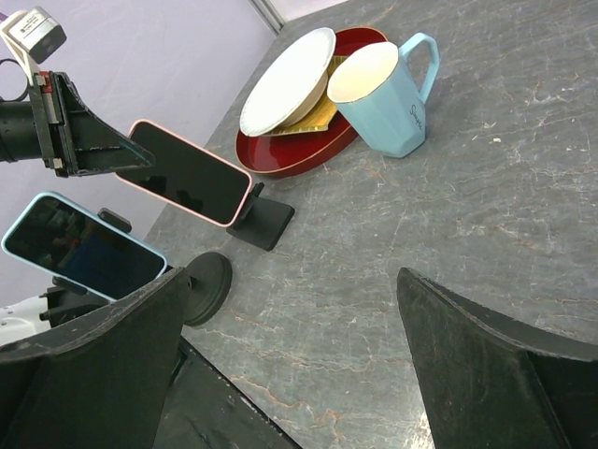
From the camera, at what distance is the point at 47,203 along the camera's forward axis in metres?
0.36

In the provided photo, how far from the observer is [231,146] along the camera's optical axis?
0.72 m

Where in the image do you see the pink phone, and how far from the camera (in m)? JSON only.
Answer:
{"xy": [187, 172], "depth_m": 0.431}

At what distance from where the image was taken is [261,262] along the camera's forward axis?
494mm

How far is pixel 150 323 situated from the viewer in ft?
0.36

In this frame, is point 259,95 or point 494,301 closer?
point 494,301

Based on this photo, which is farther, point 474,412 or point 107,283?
point 107,283

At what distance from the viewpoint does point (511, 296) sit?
290 mm

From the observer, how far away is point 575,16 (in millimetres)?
389

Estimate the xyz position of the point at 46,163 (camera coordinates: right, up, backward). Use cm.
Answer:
(-24.3, 6.0, -35.0)

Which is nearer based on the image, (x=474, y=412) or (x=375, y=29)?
(x=474, y=412)

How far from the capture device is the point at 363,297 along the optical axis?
1.220 feet

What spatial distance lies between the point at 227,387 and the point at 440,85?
1.471ft

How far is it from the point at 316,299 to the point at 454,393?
0.31 metres

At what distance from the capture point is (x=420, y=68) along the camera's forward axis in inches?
19.66

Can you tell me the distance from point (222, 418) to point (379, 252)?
0.25 meters

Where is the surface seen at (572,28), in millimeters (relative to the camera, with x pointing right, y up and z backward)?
(291, 209, -384)

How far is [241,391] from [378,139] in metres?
0.32
